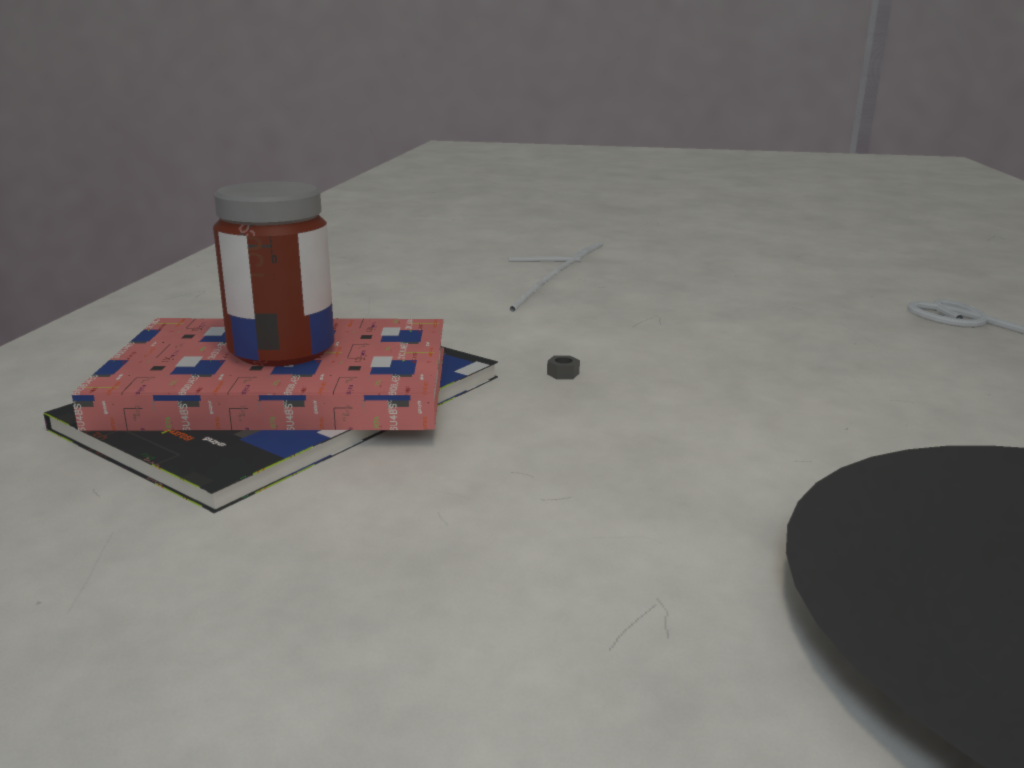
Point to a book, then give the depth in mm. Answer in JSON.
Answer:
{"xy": [246, 396], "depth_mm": 471}

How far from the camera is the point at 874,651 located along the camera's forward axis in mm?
304

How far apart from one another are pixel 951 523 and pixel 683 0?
271.8 cm

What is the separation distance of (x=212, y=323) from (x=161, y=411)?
12.1 cm

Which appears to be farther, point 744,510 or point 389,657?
point 744,510

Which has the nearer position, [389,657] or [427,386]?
[389,657]

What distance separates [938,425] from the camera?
0.524 metres

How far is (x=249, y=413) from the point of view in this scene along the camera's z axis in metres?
0.474

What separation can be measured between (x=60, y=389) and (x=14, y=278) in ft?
9.053

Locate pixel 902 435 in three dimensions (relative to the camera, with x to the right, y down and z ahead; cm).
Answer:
(22.7, 3.0, 51.0)

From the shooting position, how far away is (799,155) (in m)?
1.699

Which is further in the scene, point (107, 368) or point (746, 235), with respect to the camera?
point (746, 235)

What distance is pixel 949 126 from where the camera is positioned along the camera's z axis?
2999 millimetres

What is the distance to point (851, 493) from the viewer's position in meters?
0.408

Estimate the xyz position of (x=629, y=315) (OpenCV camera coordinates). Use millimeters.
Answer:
(97, -56, 720)

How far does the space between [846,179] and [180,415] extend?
48.86 inches

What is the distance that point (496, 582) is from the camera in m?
0.369

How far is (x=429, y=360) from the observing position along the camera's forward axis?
0.520m
